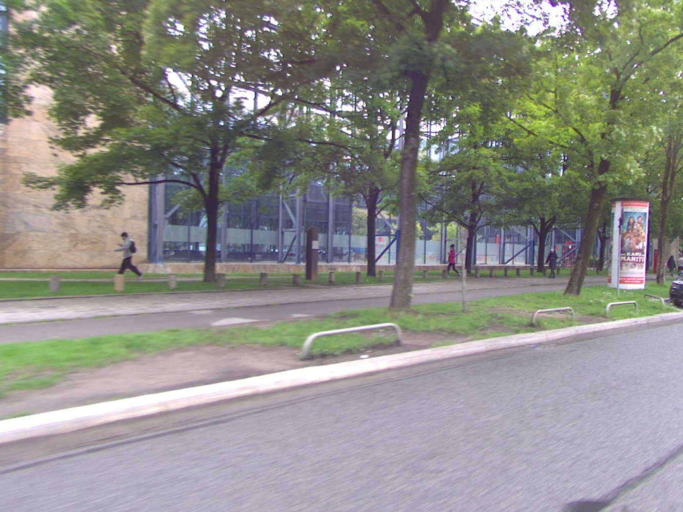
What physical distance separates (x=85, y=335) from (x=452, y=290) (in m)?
12.9

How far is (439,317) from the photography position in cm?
1003

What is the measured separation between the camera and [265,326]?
8.97 metres

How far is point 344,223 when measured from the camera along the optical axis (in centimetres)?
3660

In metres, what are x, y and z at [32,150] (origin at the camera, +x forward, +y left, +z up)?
(21.72, 13.27, 4.36)

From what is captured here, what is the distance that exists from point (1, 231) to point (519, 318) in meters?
20.9

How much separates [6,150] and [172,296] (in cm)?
1388

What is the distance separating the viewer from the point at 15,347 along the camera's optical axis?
20.9 feet

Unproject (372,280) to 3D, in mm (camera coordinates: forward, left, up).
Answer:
(19449, -1224, -924)

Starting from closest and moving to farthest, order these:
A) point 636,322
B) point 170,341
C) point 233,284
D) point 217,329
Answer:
1. point 170,341
2. point 217,329
3. point 636,322
4. point 233,284

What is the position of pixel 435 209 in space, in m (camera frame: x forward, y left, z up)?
(28.23, -5.35, 2.56)

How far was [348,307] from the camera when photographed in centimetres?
1118

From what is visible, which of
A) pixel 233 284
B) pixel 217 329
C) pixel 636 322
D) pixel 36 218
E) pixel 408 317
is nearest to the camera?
pixel 217 329

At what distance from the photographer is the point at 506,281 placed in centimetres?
2284

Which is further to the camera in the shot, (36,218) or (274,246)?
(274,246)

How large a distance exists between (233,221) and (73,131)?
15.5 meters

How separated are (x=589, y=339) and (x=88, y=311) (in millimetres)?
9569

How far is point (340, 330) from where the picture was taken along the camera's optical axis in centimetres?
861

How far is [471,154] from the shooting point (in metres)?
20.9

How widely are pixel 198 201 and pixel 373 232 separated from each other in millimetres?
7415

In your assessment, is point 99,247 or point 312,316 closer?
point 312,316

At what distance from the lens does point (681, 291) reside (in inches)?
654

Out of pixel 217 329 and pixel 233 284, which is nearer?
pixel 217 329
